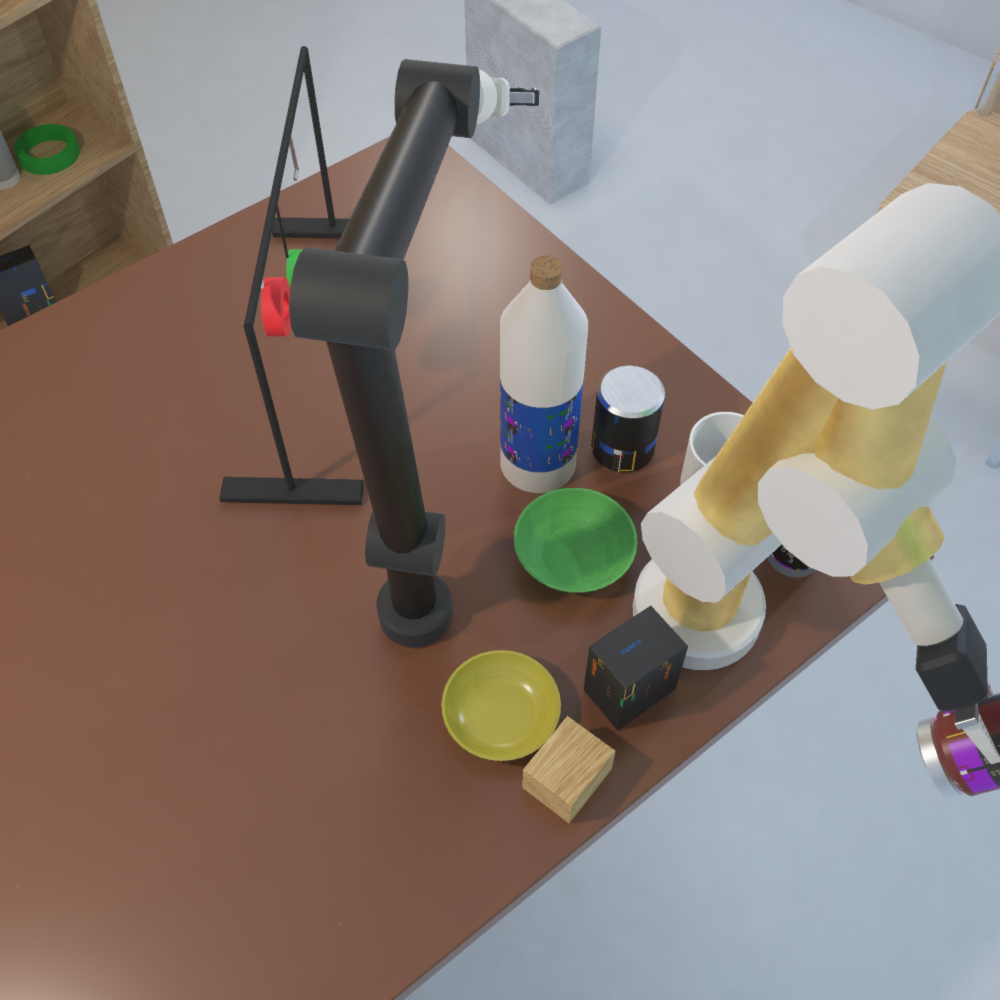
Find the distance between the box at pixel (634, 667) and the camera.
108.2 centimeters or so.
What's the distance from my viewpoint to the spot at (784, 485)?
88.0 centimeters, roughly.
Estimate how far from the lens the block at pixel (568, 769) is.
That's 107.8 centimeters.
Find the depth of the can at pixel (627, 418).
About 124.1 centimeters.
